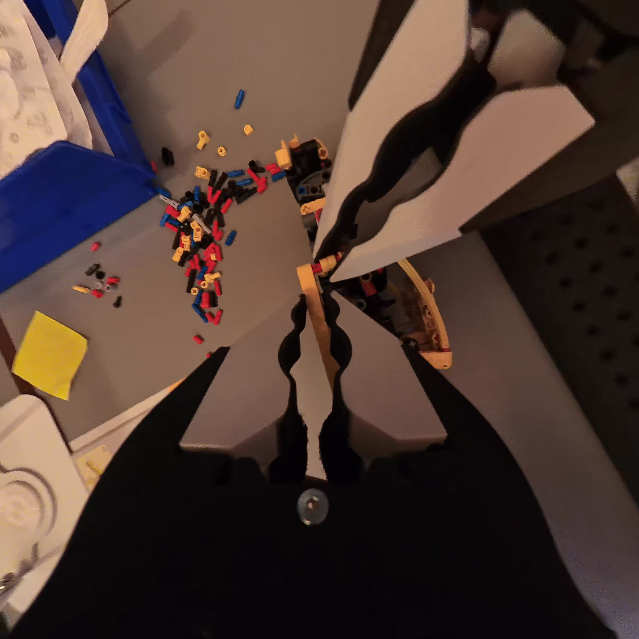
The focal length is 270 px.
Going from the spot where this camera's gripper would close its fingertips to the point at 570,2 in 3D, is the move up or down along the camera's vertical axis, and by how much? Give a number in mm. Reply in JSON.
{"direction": "up", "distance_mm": 66}

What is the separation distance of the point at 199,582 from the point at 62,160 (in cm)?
27.4

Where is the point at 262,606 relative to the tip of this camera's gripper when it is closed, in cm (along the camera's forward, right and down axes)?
(-11.4, -0.8, 5.6)

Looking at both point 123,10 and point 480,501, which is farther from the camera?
point 123,10

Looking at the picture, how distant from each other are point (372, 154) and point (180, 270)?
0.796 ft

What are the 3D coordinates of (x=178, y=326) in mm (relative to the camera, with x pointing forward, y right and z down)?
(283, -148, 7)

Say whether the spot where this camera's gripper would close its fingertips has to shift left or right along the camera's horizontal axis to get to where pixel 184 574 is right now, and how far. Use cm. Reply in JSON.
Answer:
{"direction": "left", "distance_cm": 2.1}

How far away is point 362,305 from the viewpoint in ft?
0.540

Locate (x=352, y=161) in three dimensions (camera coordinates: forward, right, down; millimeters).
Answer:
(109, 14, -64)

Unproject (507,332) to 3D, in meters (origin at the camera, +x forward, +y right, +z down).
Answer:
(0.237, 0.166, 0.012)

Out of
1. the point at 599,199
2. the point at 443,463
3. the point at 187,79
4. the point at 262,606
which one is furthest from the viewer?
the point at 187,79

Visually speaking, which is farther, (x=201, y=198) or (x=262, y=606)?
(x=201, y=198)

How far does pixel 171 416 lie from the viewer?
71 mm

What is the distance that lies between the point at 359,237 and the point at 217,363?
206 mm

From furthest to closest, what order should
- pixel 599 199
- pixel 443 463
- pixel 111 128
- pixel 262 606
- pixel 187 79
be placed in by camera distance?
1. pixel 187 79
2. pixel 111 128
3. pixel 599 199
4. pixel 443 463
5. pixel 262 606

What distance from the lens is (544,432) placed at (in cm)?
23.4

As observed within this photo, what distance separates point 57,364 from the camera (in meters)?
0.303

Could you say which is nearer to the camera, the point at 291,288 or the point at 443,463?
the point at 443,463

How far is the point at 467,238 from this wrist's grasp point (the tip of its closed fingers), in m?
0.170

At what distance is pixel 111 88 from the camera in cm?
25.4

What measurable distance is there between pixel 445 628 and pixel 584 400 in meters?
0.273

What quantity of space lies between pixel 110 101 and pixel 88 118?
4.1 centimetres

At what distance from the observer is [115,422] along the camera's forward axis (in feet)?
0.969

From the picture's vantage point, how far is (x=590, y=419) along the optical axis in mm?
223

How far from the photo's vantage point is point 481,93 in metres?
0.099

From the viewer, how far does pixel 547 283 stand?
215 millimetres
